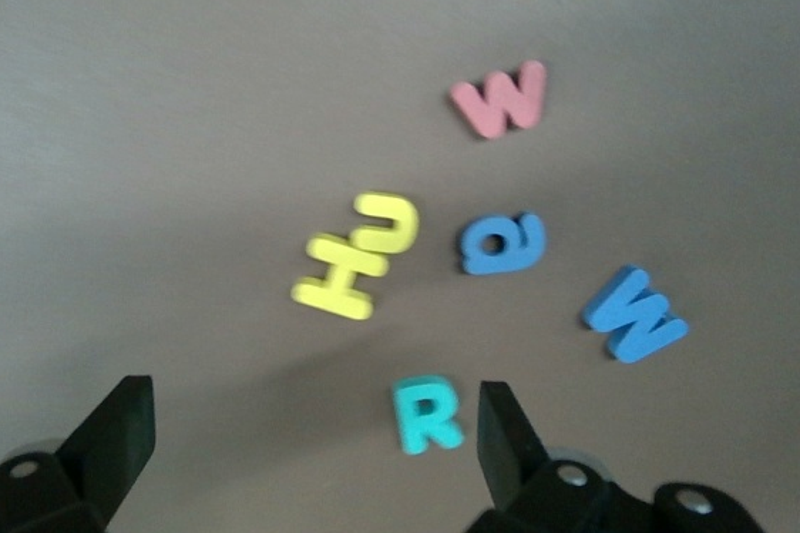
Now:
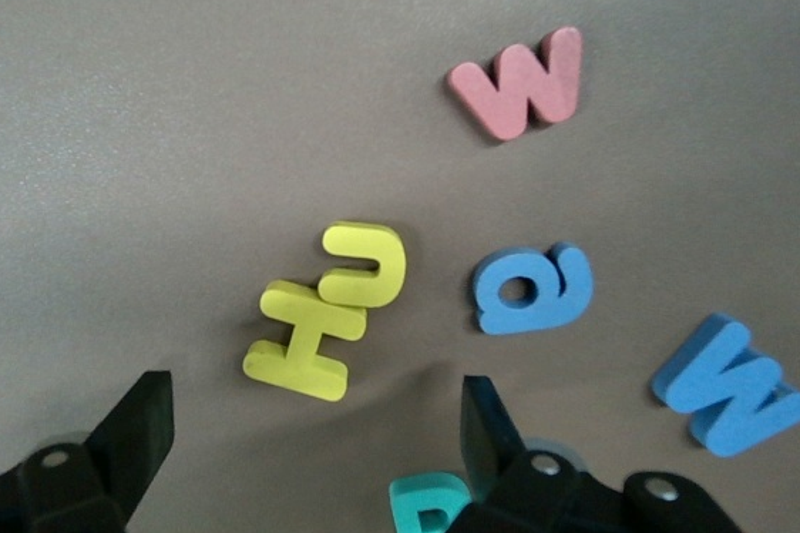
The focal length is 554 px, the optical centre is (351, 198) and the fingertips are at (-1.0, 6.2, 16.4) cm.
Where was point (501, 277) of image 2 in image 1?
[481, 234]
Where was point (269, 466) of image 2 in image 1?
[308, 369]
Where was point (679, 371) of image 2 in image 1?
[601, 303]
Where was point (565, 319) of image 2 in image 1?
[524, 265]
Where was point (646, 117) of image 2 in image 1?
[587, 125]
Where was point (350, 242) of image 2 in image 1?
[375, 206]
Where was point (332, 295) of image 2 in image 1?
[361, 244]
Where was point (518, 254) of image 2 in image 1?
[494, 218]
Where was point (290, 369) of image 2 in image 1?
[329, 297]
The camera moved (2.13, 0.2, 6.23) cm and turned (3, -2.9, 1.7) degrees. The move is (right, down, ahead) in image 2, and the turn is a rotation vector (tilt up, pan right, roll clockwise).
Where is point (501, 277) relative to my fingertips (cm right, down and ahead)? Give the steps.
Match in image 1: (481, 234)
Lens distortion: small
Corrected for the turn = (481, 234) rotated by (-3, 2.9, -1.7) degrees = (513, 260)
Disparity in y = 260 - 277 = -17 px
Pixels from centre = 260 - 198 = 62 px
Depth = (focal length × move down - pixels from centre × move ahead) / disparity = (554 × 0.2 - 62 × 6.23) / (-17) = (110.8 - 386.26) / (-17) = -275.46 / (-17) = 16.2 cm
Right of the camera = (x - centre x) × depth / focal length = (501 - 351) × 16.2 / 554 = 4.4 cm
Down from the camera = (y - centre y) × depth / focal length = (277 - 198) × 16.2 / 554 = 2.3 cm
From the fingertips = (right, down, depth) - fingertips = (4.4, 2.3, 16.2) - (-1.0, 6.2, 16.4) = (5.4, -3.9, -0.2) cm
Between the fingers? no
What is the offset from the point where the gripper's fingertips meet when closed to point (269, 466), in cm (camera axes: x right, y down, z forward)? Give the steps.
Match in image 1: (308, 369)
Lens distortion: small
Corrected for the turn = (308, 369) rotated by (-3, 2.9, -1.7) degrees = (341, 402)
Disparity in x = 341 - 269 = 72 px
Pixels from centre = 341 - 351 = -10 px
Depth = (focal length × move right - pixels from centre × move ahead) / disparity = (554 × 2.13 - (-10) × 6.23) / 72 = (1180.02 - (-62.3)) / 72 = 1242.32 / 72 = 17.3 cm
Right of the camera = (x - centre x) × depth / focal length = (269 - 351) × 17.3 / 554 = -2.6 cm
Down from the camera = (y - centre y) × depth / focal length = (466 - 198) × 17.3 / 554 = 8.4 cm
From the fingertips = (right, down, depth) - fingertips = (-2.6, 8.4, 17.3) - (-1.0, 6.2, 16.4) = (-1.6, 2.2, 0.9) cm
Between the fingers? no
